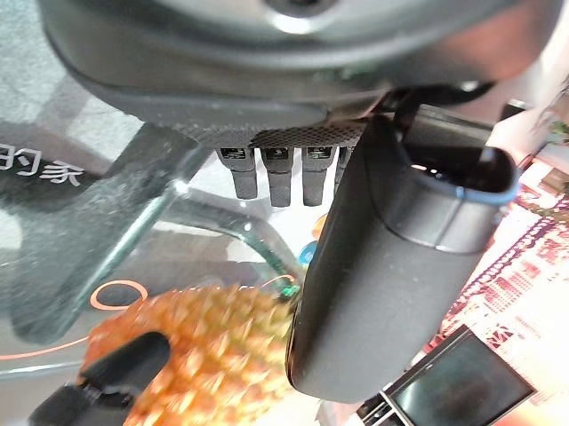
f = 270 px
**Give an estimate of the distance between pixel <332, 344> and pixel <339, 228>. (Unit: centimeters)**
3.4

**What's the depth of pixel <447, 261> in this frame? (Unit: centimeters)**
5.5

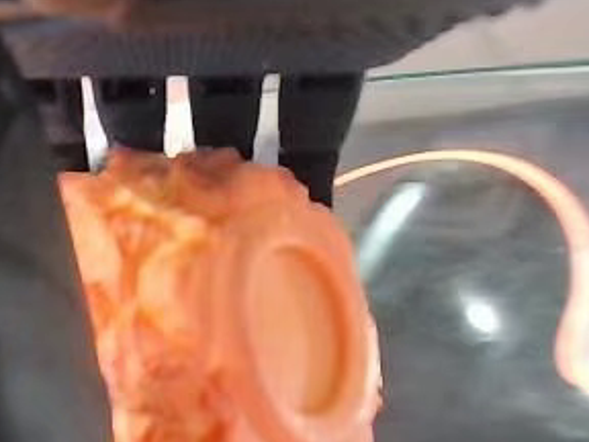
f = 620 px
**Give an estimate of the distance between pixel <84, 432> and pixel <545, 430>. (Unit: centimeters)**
16.8

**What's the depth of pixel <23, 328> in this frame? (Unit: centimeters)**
5.7

